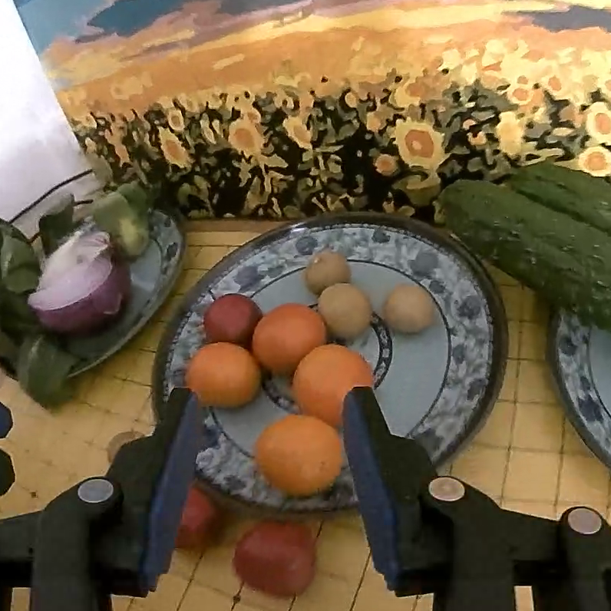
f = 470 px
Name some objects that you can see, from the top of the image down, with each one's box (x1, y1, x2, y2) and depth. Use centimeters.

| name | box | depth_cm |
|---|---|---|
| blue patterned plate | [154, 213, 507, 516] | 19.7 |
| red onion | [28, 230, 130, 335] | 25.9 |
| small brown round fruit | [304, 251, 350, 296] | 24.3 |
| small brown round fruit | [318, 282, 372, 341] | 22.1 |
| small brown round fruit | [383, 283, 437, 334] | 21.3 |
| red fruit | [203, 294, 263, 348] | 23.1 |
| orange fruit | [251, 303, 327, 375] | 21.1 |
| orange fruit | [185, 342, 261, 408] | 20.8 |
| orange fruit | [292, 344, 374, 428] | 18.8 |
| orange fruit | [254, 414, 343, 497] | 16.7 |
| red fruit | [176, 485, 222, 549] | 17.1 |
| red fruit | [233, 522, 315, 597] | 14.7 |

